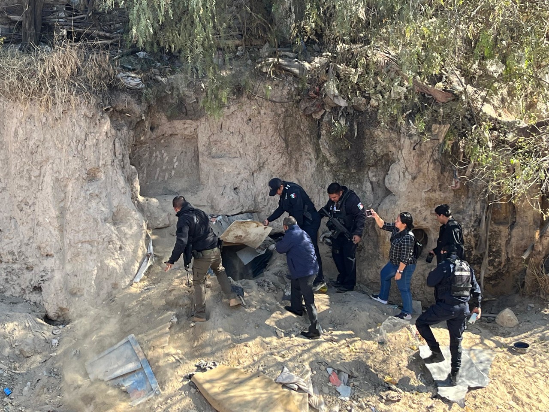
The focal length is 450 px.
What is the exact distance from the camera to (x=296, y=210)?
685 cm

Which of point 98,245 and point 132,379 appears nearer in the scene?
point 132,379

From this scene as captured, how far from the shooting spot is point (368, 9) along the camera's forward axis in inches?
283

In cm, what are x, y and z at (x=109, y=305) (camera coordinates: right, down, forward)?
(-222, 134, 610)

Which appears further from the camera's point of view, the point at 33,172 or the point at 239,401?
the point at 33,172

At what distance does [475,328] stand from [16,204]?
22.4 feet

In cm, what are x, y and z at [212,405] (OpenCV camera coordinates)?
(-65, 211, 480)

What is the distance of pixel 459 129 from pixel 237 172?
3667mm

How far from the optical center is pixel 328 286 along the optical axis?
290 inches

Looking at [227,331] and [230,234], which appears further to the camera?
[230,234]

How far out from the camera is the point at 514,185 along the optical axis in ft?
20.4

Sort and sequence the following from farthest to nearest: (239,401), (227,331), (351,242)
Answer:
(351,242) > (227,331) > (239,401)

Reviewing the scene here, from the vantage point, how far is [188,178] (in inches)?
312

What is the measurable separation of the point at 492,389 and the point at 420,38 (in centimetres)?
472

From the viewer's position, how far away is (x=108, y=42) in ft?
23.7

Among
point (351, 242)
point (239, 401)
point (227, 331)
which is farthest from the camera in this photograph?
point (351, 242)

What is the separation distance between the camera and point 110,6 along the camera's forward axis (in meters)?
7.14

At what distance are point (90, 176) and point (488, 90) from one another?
19.4ft

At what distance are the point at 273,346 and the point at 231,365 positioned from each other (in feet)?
1.91

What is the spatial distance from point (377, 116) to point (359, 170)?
97 centimetres

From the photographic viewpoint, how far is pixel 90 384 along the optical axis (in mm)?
5117

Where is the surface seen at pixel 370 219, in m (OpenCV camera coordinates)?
(1.64, 0.23, 7.71)

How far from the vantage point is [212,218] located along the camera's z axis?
755cm
